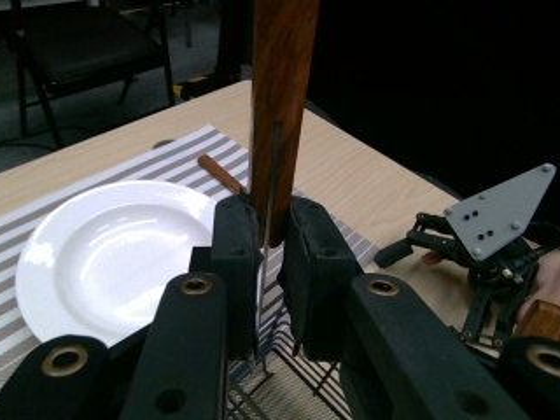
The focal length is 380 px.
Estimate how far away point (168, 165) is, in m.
0.493
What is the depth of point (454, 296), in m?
0.398
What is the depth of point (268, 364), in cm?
32.5
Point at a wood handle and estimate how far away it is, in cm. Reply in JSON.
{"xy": [552, 322], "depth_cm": 27.8}
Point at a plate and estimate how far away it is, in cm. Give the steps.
Position in the image: (105, 251)
Endpoints: (41, 340), (165, 182)
Size in pixels = √((165 - 41)² + (340 - 182)²) = 201 px
Real size ≈ 19.6 cm
Depth = focal length × real size / size in pixels = 380 × 19.6 / 201 = 37.1 cm
